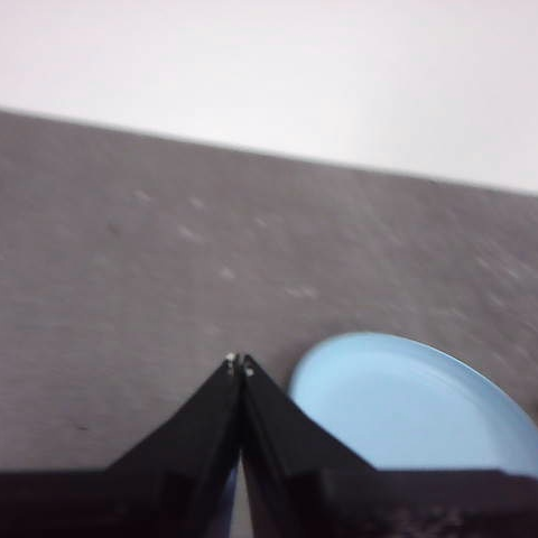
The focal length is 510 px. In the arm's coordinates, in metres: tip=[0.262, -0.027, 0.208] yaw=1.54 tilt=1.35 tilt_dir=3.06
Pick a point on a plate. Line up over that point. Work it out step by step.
Plate: at (410, 405)
Spot straight below the gripper: below the picture
Offset right in the picture ~ 0.188 m
Offset up in the picture ~ 0.194 m
Picture right, in the arm's axes = (cos(yaw), sin(yaw)) = (cos(1.54), sin(1.54)) = (0.031, 1.000)
Picture up, in the arm's axes = (-sin(yaw), cos(yaw)) = (-1.000, 0.031)
Move = offset right * picture right + offset up * picture up = 0.188 * (0.031, 1.000) + 0.194 * (-1.000, 0.031) = (-0.188, 0.194) m
Goal = tip + move = (0.262, -0.027) + (-0.188, 0.194) = (0.074, 0.167) m
Length of the move = sqrt((-0.188)**2 + 0.194**2) = 0.270 m
Lined up to begin with (within 0.02 m)? 0.270 >= 0.02, so no
